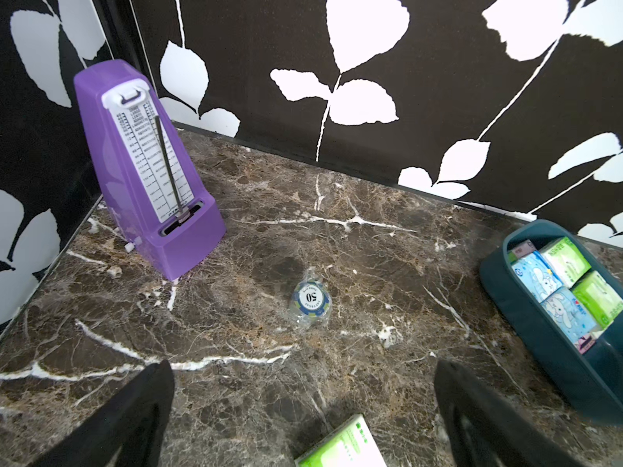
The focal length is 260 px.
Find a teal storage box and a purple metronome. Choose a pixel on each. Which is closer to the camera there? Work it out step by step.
Teal storage box: at (608, 364), depth ≈ 37.8 cm
Purple metronome: at (144, 162), depth ≈ 22.1 cm
Comparison: 22.1 < 37.8
Closer to the camera: purple metronome
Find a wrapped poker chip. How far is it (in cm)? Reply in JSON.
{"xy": [310, 299], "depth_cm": 28.4}
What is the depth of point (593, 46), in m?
0.301
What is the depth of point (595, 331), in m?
0.339
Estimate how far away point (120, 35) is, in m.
0.341
